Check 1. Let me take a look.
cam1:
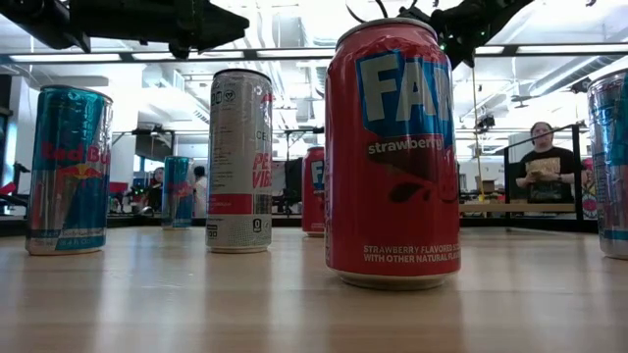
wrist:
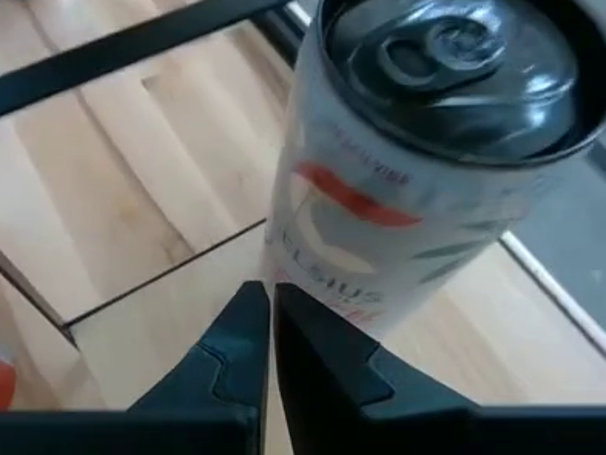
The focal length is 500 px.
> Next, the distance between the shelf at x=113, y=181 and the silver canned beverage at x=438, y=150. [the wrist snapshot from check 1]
About 9.4 inches
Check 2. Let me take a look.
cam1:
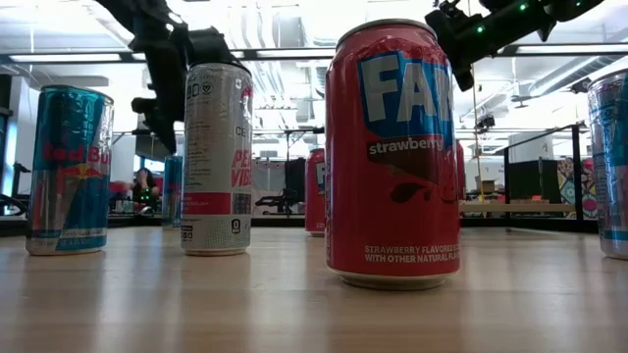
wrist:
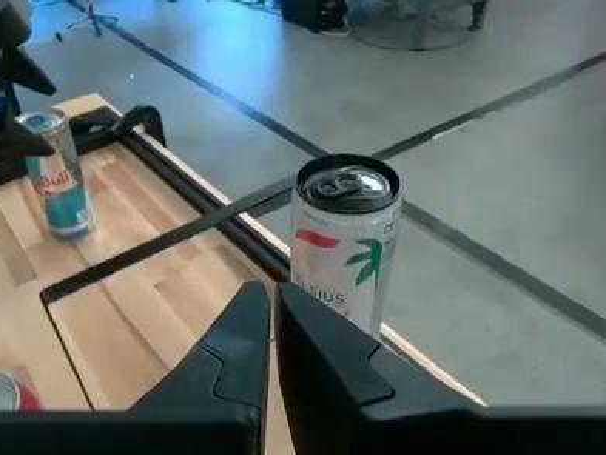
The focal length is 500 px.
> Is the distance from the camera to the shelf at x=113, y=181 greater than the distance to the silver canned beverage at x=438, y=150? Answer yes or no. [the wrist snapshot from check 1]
Yes
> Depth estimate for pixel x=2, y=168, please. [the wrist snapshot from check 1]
About 11.2 inches
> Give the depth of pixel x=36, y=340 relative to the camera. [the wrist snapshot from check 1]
About 9.7 inches
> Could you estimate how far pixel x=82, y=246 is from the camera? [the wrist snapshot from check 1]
About 10.7 inches
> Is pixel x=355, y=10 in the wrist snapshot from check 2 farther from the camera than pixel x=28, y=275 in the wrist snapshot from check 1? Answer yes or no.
Yes
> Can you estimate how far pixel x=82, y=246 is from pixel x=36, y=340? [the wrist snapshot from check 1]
About 2.2 inches
